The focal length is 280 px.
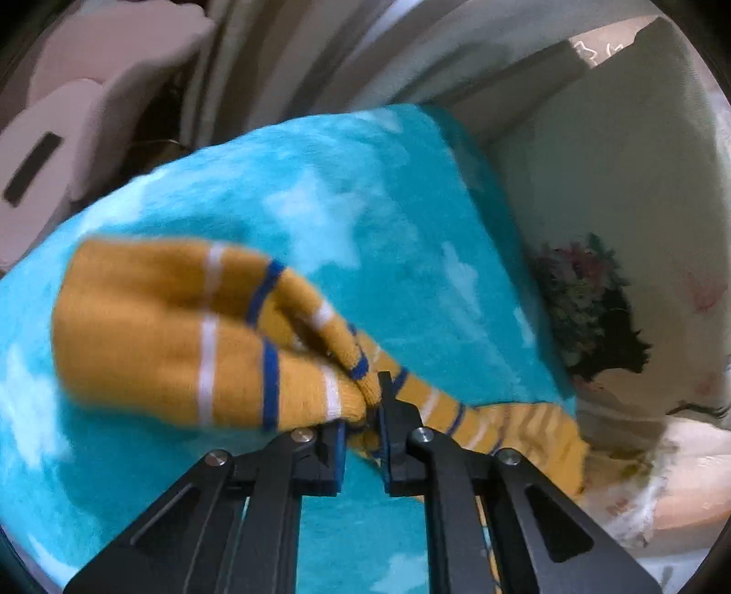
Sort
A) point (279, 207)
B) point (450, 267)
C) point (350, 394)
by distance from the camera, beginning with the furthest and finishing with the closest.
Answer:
point (450, 267), point (279, 207), point (350, 394)

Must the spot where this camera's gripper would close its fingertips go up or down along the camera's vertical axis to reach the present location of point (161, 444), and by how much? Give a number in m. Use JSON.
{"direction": "down", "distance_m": 0.019}

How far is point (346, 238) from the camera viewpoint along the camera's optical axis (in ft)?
0.45

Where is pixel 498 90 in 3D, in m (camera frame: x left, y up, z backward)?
(-0.112, 0.177, -0.161)

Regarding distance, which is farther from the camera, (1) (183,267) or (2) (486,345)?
(2) (486,345)

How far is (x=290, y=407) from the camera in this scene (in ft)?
0.28

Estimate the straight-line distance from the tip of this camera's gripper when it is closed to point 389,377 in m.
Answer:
0.02

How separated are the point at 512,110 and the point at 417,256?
0.16 m

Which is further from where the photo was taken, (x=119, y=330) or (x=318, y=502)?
(x=318, y=502)

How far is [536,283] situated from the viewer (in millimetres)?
236

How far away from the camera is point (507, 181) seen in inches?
8.27

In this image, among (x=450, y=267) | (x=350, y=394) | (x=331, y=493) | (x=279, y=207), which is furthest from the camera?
(x=450, y=267)

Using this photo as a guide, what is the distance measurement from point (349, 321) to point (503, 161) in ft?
0.66

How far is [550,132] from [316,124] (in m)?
0.17

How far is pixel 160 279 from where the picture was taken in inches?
3.14

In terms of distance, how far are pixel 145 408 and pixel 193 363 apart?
28 millimetres

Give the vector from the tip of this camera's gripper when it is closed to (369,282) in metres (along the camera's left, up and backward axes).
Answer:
(-0.004, 0.047, -0.010)

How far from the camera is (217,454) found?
0.07 metres

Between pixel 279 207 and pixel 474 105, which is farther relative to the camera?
pixel 474 105

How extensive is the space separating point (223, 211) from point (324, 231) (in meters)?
0.05

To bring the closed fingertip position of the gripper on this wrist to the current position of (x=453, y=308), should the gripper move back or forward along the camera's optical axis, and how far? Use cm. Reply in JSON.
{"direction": "forward", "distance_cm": 4.3}

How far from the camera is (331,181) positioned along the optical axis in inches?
5.26

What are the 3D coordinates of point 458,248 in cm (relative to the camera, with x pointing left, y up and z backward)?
(-6.7, 4.0, -18.6)

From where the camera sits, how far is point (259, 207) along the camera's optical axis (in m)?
0.11

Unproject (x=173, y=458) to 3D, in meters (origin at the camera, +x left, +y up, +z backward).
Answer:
(0.074, -0.060, -0.081)

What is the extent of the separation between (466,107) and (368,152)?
0.439 feet

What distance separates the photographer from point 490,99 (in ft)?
0.57
